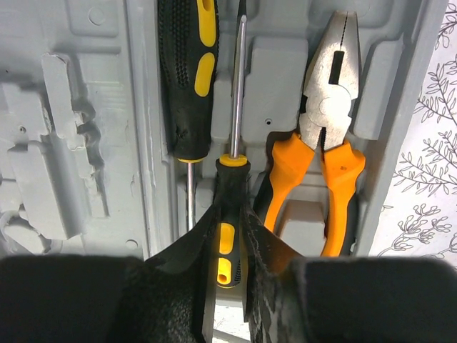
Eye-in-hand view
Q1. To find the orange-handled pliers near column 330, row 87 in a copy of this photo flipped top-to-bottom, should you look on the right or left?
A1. Right

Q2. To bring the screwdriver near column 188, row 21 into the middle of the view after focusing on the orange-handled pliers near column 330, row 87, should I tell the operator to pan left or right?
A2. Left

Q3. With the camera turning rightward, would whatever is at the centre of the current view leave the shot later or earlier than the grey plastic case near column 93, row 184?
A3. Later

